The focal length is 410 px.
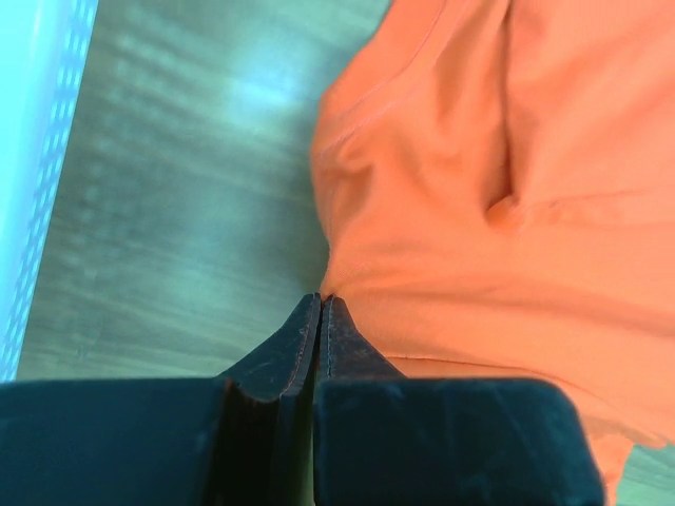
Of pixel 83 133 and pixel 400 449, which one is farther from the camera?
pixel 83 133

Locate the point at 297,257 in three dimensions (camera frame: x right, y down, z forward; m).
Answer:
(-0.020, -0.001, 0.194)

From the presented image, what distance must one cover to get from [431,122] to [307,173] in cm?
5.8

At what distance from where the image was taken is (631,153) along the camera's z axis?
193 millimetres

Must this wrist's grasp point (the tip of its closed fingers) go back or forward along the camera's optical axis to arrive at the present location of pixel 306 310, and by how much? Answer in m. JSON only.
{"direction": "back", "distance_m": 0.025}

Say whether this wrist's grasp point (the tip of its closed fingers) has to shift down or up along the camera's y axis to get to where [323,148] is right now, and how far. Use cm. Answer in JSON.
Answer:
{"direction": "up", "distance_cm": 6.4}

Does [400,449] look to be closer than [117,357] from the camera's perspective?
Yes

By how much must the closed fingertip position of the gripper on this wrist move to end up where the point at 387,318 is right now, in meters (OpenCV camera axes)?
(0.028, 0.012, 0.048)

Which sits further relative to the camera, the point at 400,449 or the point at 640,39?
the point at 640,39

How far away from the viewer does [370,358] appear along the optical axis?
0.087m

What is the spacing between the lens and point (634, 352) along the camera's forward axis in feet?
0.738

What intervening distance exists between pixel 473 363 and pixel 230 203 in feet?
0.473

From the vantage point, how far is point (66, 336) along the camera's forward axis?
18.8 cm

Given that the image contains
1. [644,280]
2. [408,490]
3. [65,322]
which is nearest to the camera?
[408,490]

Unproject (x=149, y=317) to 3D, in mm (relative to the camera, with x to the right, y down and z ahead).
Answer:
(-89, 27, 192)

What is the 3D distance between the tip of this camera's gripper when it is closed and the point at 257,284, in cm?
5.6

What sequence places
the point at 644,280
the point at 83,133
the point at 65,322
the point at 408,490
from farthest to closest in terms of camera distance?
the point at 644,280 → the point at 65,322 → the point at 83,133 → the point at 408,490

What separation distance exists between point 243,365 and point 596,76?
0.638ft

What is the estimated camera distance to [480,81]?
177mm

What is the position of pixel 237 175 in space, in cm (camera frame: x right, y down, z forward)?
(-4.5, -3.6, 17.9)

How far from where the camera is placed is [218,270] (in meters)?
0.190

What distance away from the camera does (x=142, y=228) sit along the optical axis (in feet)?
0.590

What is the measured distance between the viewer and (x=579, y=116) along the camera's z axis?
18.3 centimetres

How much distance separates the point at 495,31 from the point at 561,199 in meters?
0.081

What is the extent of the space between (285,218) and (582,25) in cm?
15.4

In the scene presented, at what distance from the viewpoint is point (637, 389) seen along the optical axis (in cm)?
23.1

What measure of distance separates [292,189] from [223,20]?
0.072 metres
